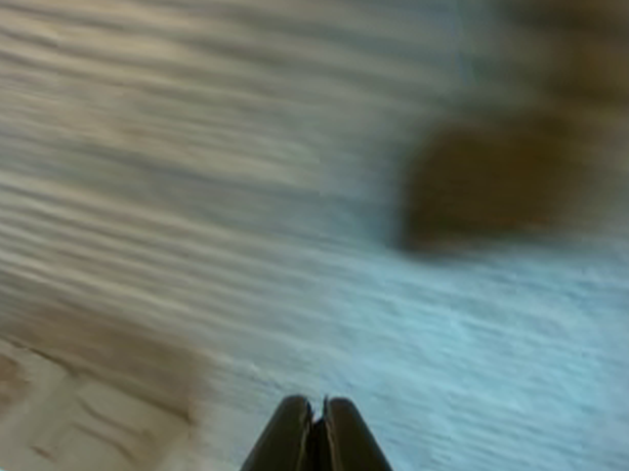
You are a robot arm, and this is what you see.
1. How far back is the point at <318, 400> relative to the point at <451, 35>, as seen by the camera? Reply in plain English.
Around 39 millimetres deeper.
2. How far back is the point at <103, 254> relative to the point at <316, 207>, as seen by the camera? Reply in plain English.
Around 22 millimetres deeper.
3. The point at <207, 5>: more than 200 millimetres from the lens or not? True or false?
False
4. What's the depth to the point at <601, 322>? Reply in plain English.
Somewhere near 108 millimetres.
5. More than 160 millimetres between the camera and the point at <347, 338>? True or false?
False
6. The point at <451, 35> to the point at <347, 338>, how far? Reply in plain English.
Somewhere around 59 millimetres.
